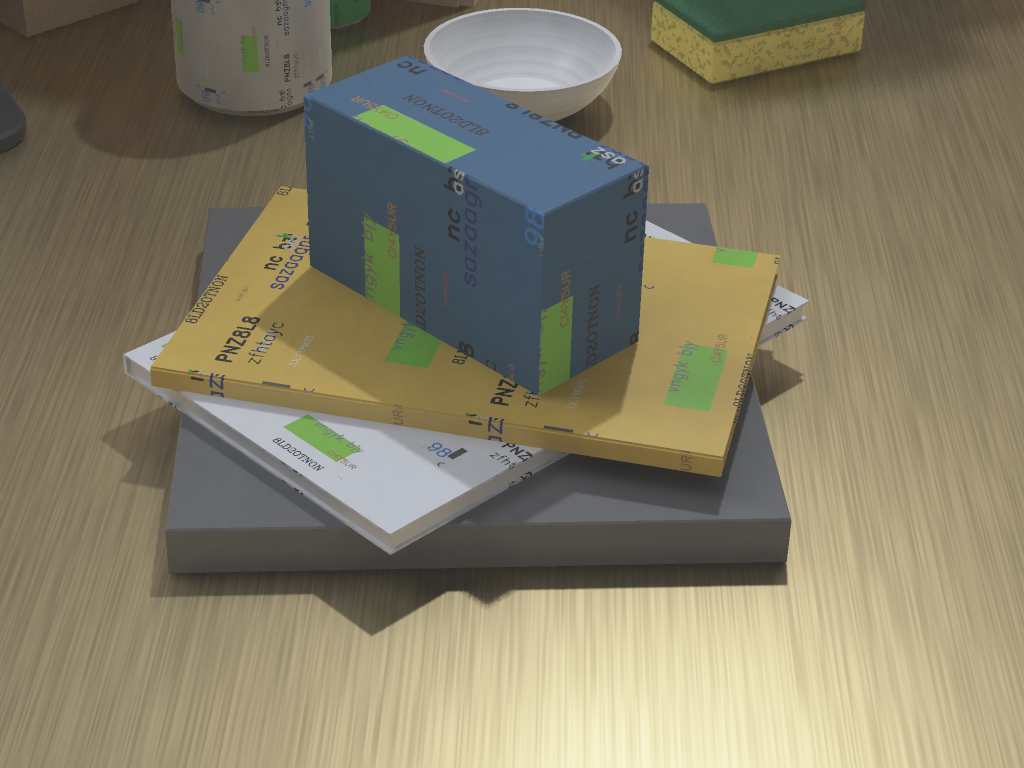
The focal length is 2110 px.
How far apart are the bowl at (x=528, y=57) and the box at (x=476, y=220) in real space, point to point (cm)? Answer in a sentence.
The estimated distance from the box at (x=476, y=220) to the bowl at (x=528, y=57) is 37.2 centimetres.

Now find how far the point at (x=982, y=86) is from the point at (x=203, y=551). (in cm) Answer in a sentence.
Measured in 3D, the distance from the point at (x=203, y=551) to the point at (x=982, y=86) is 59.1 centimetres.

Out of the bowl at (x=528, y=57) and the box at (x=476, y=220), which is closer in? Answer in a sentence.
Comparing how far the bowl at (x=528, y=57) and the box at (x=476, y=220) are from the camera, the nearer is the box.

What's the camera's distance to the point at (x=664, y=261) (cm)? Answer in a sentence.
From the viewpoint of this photo, the point at (x=664, y=261) is 94.0 centimetres away.

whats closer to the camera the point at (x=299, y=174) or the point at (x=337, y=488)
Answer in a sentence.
Between the point at (x=299, y=174) and the point at (x=337, y=488), the lens is nearest to the point at (x=337, y=488).

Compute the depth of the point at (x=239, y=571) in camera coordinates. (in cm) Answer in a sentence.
In this image, the depth of the point at (x=239, y=571) is roughly 81.5 centimetres.

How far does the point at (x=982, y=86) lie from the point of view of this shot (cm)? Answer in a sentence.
The point at (x=982, y=86) has a depth from the camera of 119.2 centimetres.

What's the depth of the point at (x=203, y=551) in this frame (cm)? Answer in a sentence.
The distance between the lens and the point at (x=203, y=551) is 80.9 centimetres.

